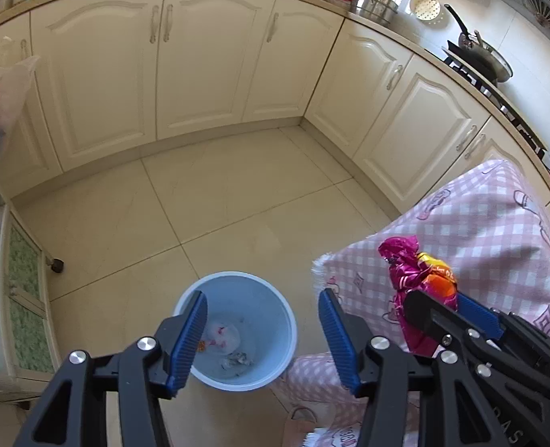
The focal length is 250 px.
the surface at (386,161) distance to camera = 43.1 in.
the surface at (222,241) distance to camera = 33.6 in.
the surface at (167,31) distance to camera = 22.5 in.
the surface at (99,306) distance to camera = 23.0 in.
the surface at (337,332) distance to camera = 3.5 in.
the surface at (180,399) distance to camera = 20.5 in.
